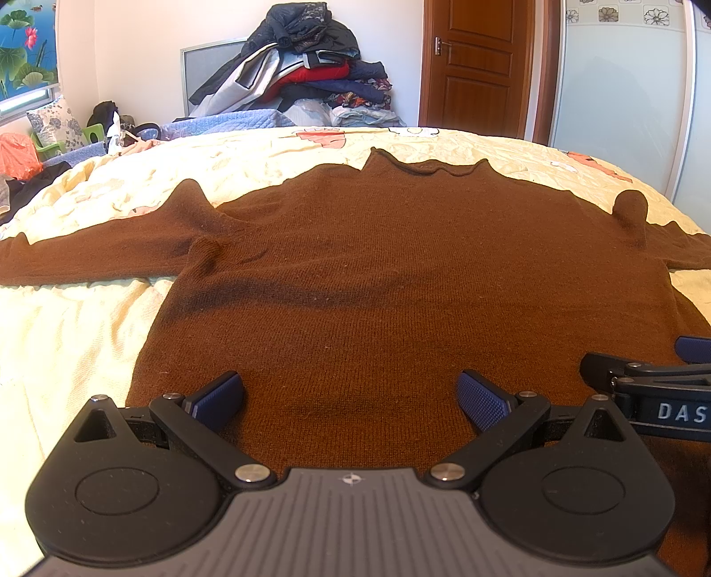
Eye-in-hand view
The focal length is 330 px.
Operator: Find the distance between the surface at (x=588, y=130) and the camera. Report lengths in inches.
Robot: Roughly 37.5 in.
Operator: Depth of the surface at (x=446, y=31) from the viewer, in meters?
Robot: Roughly 1.753 m.
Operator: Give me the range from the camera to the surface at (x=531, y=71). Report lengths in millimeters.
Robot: Roughly 1862 mm.
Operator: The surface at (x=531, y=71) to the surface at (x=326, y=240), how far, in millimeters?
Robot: Roughly 2760 mm.
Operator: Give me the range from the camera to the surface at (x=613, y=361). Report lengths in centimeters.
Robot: Roughly 12.3 cm.
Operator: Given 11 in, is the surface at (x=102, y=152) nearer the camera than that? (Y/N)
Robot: N.
